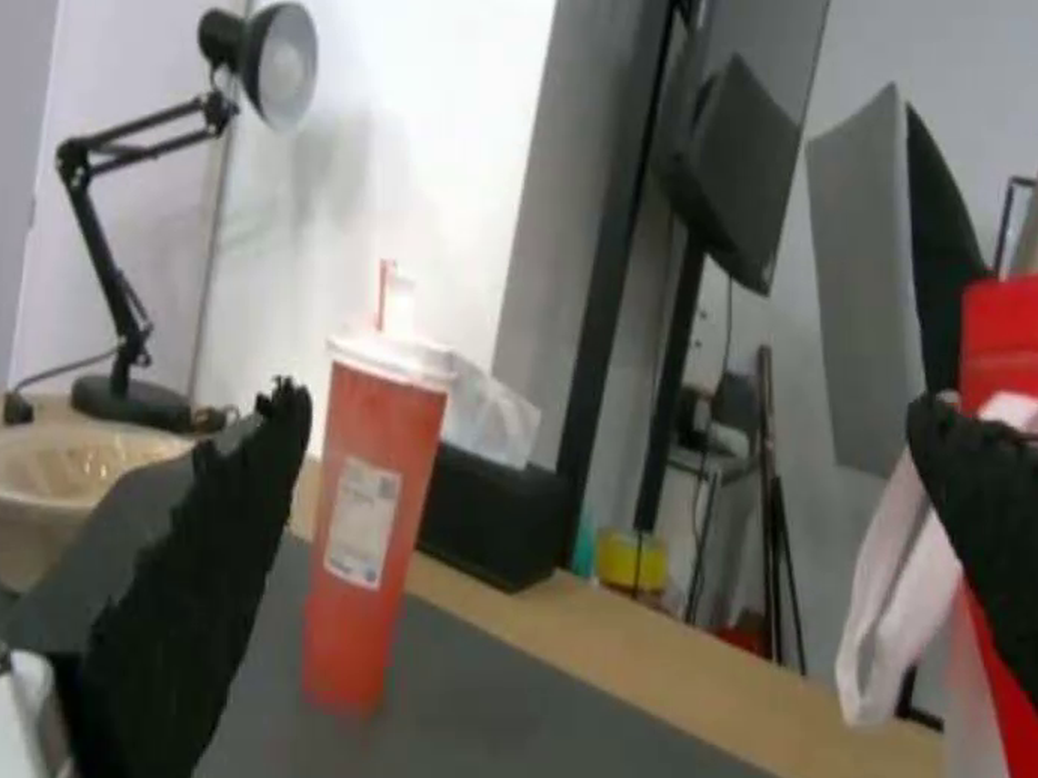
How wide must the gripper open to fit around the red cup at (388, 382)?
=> Around 65 mm across.
